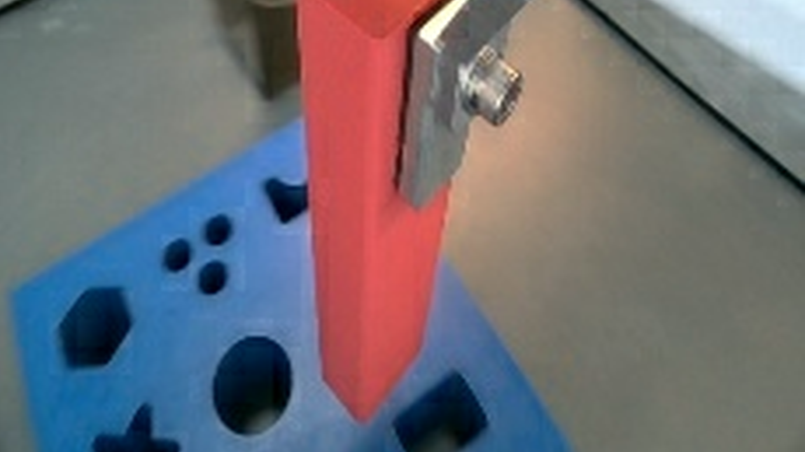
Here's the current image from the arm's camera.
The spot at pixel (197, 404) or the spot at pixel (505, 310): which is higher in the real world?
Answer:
the spot at pixel (197, 404)
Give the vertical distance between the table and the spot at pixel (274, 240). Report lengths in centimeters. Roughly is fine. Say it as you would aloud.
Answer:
five centimetres
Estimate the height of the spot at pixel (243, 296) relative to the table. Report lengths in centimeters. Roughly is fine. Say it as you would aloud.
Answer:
five centimetres
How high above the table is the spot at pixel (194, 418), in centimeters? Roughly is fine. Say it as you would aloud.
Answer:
five centimetres
